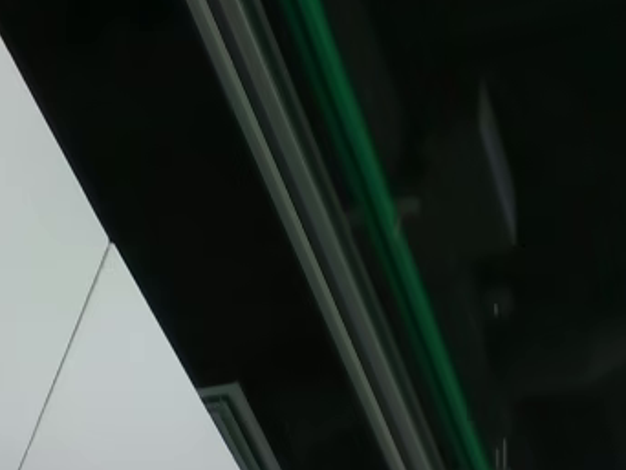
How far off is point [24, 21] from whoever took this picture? 2.56 metres
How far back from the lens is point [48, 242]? 0.87 metres
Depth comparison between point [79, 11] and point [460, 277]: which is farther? point [460, 277]
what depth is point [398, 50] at 2.70 metres
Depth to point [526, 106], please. 2.74 metres
